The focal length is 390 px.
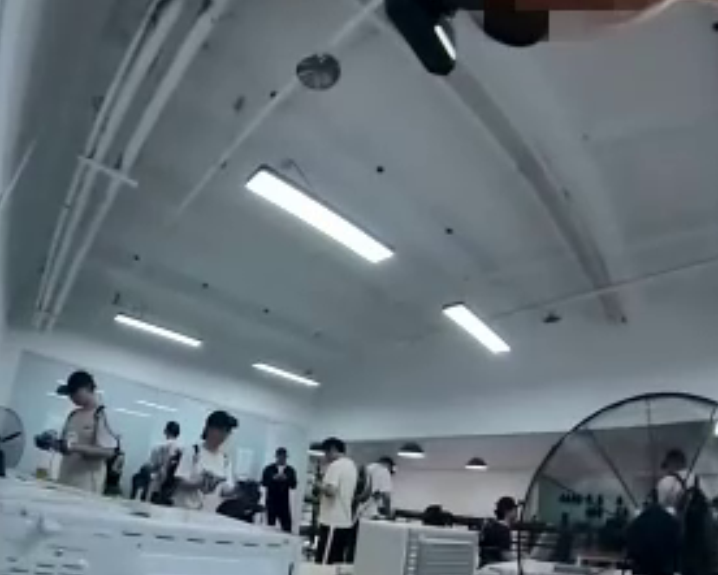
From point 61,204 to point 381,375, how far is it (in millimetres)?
5112

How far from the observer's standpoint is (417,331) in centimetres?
614.2

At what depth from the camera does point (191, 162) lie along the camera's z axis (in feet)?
11.012

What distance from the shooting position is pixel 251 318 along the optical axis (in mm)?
5901

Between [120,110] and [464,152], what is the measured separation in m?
2.521

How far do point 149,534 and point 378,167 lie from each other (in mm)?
3447

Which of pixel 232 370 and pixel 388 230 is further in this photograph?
pixel 232 370

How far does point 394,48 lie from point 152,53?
5.178 ft

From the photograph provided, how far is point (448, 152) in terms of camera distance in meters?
3.336

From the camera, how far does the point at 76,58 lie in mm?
2187

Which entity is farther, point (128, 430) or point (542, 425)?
point (542, 425)

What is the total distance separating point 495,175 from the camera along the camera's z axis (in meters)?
3.522

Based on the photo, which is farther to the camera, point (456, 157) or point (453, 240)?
point (453, 240)

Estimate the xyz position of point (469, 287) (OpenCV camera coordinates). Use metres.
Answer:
(1.337, -0.022, 5.057)

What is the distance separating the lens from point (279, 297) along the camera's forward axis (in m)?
5.567

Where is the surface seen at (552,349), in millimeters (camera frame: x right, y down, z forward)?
(2595, 715, 5340)

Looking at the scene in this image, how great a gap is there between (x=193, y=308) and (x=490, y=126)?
14.380ft

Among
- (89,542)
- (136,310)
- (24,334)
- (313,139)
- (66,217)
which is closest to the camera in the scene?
(89,542)

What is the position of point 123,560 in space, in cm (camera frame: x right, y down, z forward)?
(-25.4, 30.9, 31.7)

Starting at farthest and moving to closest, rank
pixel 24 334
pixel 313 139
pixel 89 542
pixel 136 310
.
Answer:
1. pixel 136 310
2. pixel 24 334
3. pixel 313 139
4. pixel 89 542

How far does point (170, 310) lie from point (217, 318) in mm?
720

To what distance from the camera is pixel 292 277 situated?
5.064 m

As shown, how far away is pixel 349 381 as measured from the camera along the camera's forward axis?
6586 mm
